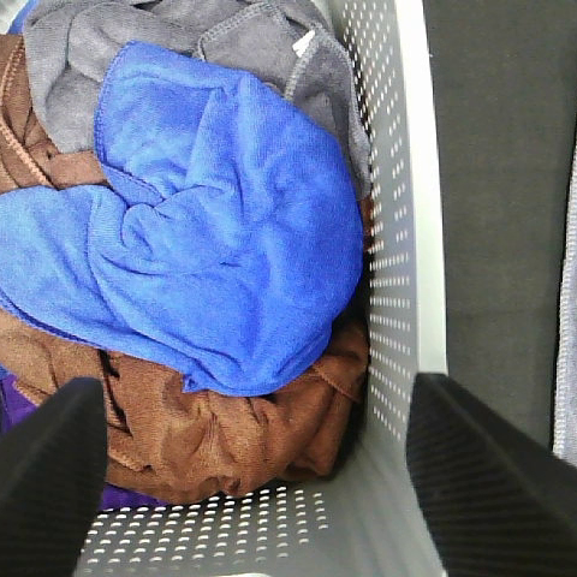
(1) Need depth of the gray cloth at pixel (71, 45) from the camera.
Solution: roughly 33.3 cm
